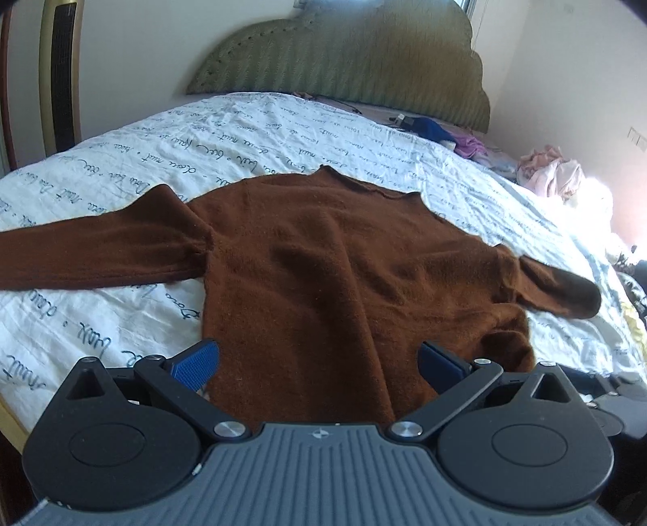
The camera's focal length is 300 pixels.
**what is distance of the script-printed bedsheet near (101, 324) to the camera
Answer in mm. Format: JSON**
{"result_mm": 188}

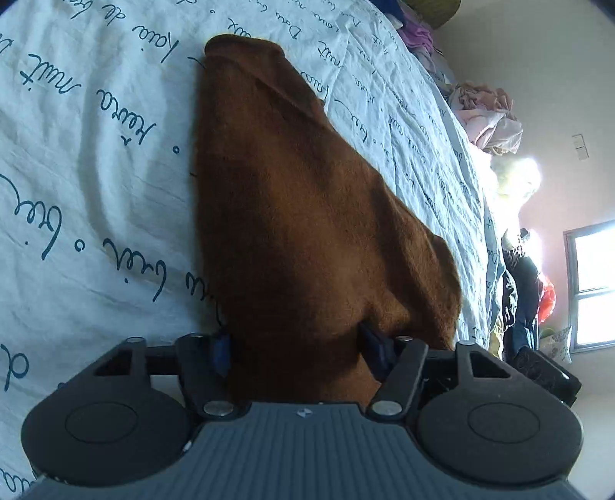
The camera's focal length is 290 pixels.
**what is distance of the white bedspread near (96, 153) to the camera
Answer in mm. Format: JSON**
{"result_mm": 104}

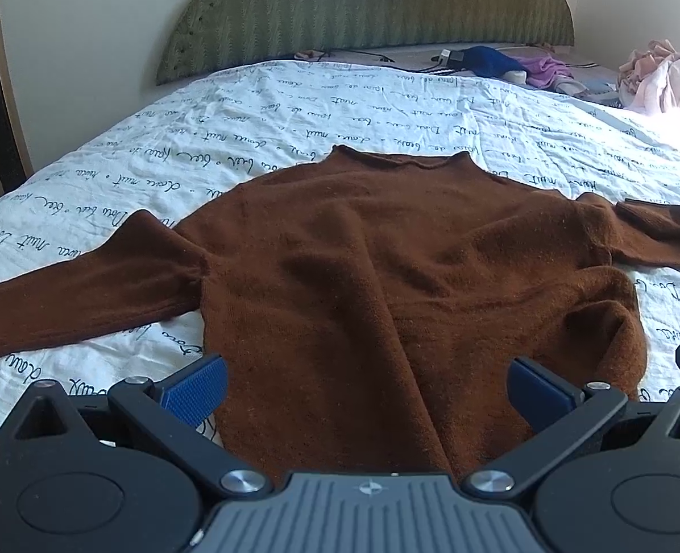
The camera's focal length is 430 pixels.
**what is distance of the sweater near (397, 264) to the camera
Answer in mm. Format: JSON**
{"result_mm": 349}

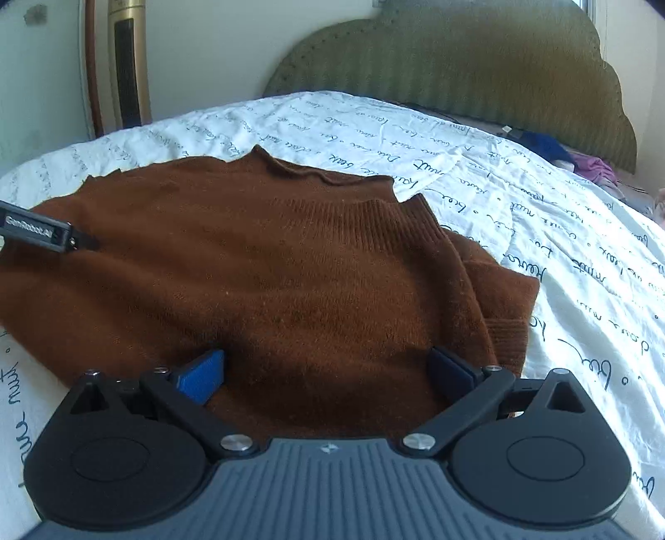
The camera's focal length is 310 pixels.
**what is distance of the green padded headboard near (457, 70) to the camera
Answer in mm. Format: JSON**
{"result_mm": 913}

